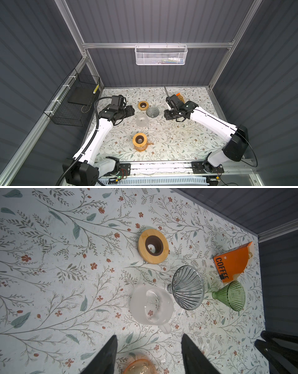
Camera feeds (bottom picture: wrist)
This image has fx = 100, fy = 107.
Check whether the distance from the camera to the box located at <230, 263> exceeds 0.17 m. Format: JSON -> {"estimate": true}
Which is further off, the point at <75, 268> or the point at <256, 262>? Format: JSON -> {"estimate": "point at <256, 262>"}
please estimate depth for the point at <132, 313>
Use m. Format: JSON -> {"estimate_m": 0.271}
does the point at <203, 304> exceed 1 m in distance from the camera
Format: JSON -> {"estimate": false}
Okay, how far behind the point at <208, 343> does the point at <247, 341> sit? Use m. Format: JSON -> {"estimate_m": 0.087}
